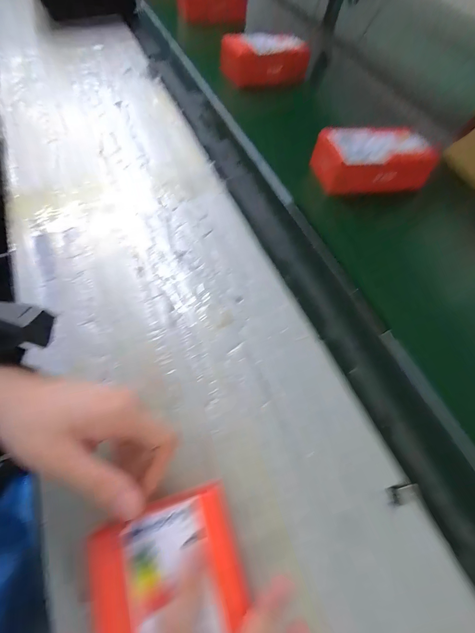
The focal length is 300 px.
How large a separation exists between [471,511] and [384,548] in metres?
0.089

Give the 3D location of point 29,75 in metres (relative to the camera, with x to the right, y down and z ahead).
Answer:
(-0.440, -0.510, 0.642)

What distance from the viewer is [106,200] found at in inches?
17.52

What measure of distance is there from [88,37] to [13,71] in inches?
9.42

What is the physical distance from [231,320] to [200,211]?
0.191 m

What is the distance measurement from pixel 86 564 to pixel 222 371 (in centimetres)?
18.5

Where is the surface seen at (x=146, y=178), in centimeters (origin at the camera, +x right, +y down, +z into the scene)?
(-14.4, -21.8, 48.1)

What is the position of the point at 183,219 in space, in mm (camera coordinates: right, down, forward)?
(-78, -140, 442)

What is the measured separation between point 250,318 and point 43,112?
592 millimetres

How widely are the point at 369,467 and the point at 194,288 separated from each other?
10.62 inches

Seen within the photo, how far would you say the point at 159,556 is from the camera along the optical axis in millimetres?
200

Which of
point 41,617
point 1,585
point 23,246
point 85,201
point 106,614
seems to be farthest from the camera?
point 85,201

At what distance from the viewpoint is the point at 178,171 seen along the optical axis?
49.2cm

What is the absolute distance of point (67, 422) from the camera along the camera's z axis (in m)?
0.207

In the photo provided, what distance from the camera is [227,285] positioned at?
388 millimetres

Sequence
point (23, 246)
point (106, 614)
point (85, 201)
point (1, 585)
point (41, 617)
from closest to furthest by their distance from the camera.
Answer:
point (106, 614), point (1, 585), point (41, 617), point (23, 246), point (85, 201)

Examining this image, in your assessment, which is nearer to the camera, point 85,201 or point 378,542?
point 378,542

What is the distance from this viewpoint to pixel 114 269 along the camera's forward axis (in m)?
0.396

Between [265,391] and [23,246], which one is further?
[23,246]

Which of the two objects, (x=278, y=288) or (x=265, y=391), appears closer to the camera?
(x=265, y=391)

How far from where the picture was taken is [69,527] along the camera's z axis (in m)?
0.207

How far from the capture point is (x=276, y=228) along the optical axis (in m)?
0.450

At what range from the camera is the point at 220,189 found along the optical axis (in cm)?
47.9
